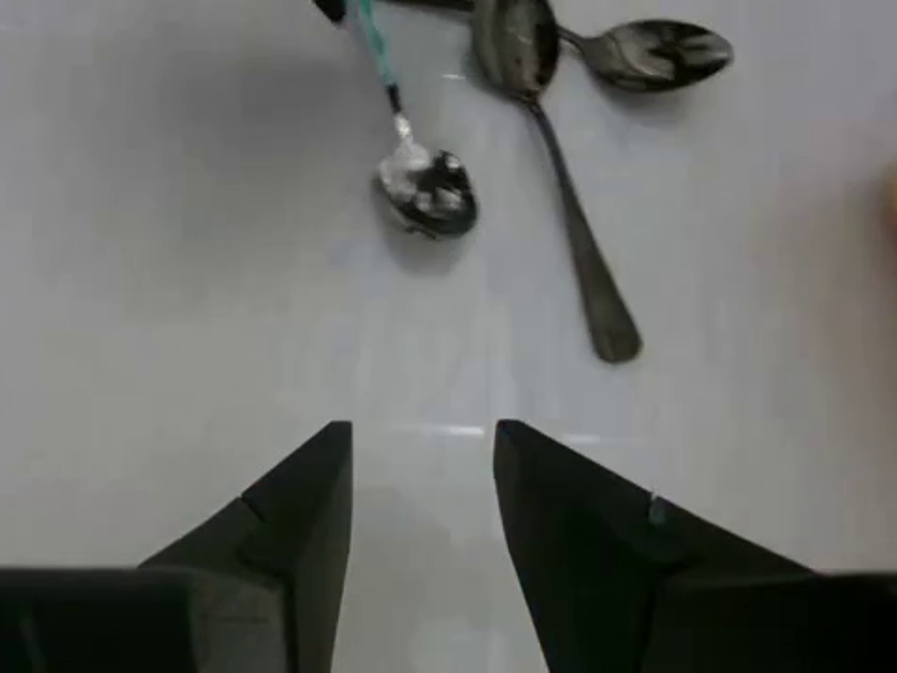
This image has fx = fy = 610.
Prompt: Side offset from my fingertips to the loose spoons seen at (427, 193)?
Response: Right 0.013 metres.

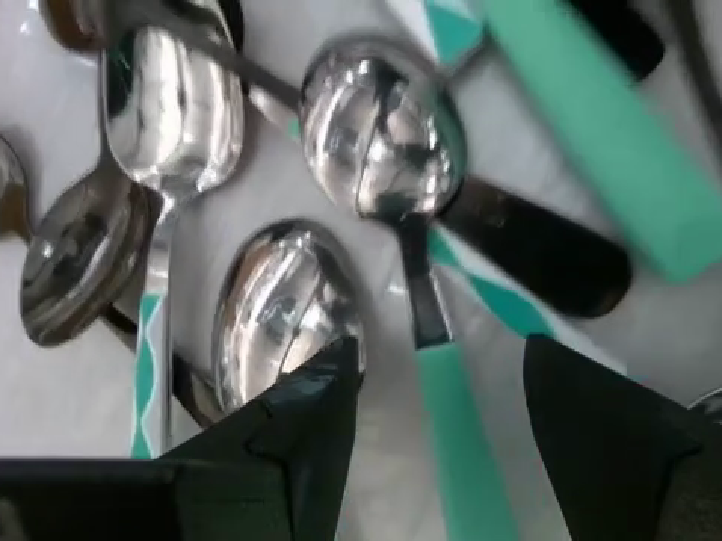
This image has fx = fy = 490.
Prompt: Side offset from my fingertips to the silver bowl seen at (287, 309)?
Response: Left 0.035 metres.

